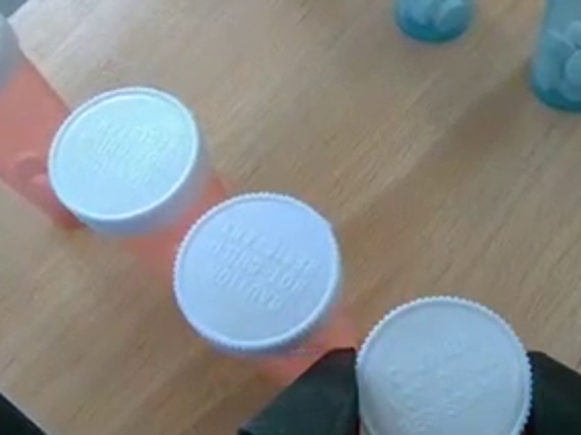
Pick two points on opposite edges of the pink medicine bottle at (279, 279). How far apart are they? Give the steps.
Physical span: about 2.5 cm
Edge pixels: (194, 326), (337, 248)
Span in pixels = sqrt((337 - 194)^2 + (326 - 248)^2) = 163 px
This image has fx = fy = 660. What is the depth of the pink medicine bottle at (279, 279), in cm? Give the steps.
Depth = focal length * physical span / span in pixels = 660 * 2.5 / 163 = 10.1 cm
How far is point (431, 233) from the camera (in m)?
0.167
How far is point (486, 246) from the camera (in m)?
0.165
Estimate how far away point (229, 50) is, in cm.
19.0
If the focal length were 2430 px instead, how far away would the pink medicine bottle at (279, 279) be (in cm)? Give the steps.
Depth = focal length * physical span / span in pixels = 2430 * 2.5 / 163 = 37.3 cm
